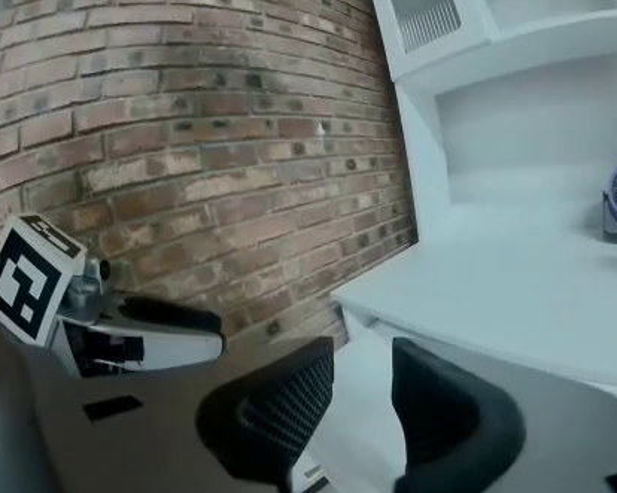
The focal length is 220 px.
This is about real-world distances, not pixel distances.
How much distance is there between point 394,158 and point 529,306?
669mm

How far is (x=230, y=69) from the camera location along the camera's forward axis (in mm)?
438

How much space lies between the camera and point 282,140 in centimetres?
52.9

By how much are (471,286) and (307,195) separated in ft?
1.426

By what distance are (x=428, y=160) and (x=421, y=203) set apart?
16.0 centimetres

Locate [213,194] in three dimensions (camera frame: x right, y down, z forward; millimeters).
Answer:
(-199, -105, 465)

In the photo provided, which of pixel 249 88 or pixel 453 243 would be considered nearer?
pixel 249 88

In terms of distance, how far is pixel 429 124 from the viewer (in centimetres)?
63.0

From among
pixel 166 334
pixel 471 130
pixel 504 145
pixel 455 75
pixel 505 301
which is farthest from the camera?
pixel 471 130

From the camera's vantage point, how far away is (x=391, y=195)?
29.67 inches

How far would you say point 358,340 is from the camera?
0.498 m

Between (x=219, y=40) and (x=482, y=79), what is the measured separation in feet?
2.539

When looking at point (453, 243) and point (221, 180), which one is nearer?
point (221, 180)

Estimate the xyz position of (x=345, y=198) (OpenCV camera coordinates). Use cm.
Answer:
(10.4, -14.0, 64.7)

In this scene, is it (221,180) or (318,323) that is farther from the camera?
(318,323)

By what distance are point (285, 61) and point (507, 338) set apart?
2.446 ft

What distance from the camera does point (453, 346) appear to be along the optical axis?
0.834 feet

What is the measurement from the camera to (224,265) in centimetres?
49.1

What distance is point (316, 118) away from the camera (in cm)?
57.0

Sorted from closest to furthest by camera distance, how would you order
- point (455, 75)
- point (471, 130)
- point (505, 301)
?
point (505, 301) < point (455, 75) < point (471, 130)

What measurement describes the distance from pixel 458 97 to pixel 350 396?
1.019 m

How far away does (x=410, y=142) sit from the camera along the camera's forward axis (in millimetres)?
577

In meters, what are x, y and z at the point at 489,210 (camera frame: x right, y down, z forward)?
(0.602, -0.116, 0.599)
